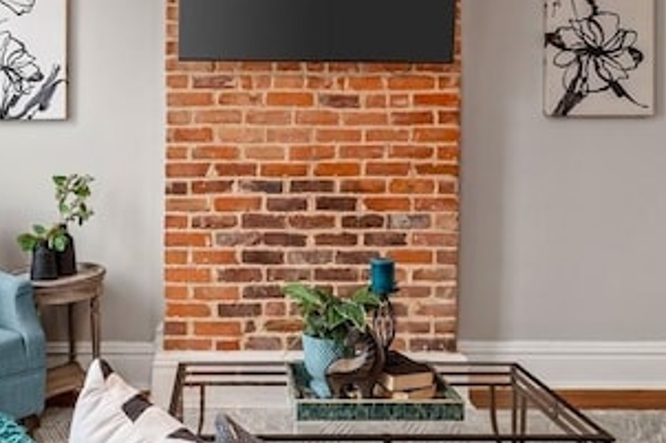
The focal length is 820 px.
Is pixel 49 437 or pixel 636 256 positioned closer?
pixel 49 437

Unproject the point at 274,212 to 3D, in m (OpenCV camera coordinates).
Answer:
(-0.25, -0.04, 3.44)

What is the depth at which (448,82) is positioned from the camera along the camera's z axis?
352cm

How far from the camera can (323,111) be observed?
3438 millimetres

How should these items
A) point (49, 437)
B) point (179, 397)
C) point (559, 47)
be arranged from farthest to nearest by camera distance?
point (559, 47), point (49, 437), point (179, 397)

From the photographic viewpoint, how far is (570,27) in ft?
12.2

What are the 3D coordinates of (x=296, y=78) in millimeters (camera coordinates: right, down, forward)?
(-154, -602, 3403)

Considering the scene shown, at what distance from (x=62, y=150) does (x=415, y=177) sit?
153 cm

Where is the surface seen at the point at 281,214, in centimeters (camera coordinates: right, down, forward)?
(-22, -3, 345)

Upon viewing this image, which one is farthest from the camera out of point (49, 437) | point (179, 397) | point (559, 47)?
point (559, 47)

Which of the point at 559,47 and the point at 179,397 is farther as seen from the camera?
the point at 559,47

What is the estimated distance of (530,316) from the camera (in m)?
3.88

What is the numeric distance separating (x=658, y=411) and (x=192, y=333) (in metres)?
1.89

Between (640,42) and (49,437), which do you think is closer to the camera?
(49,437)

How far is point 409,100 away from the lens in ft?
11.5

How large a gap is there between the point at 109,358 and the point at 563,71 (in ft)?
7.77

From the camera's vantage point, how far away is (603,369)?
3938 mm

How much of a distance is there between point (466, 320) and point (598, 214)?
2.47ft

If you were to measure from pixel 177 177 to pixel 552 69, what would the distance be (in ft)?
5.61

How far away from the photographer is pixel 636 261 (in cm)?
393

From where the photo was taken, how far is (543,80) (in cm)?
375

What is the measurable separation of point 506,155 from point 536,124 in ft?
0.64

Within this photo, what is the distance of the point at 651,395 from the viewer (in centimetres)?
386
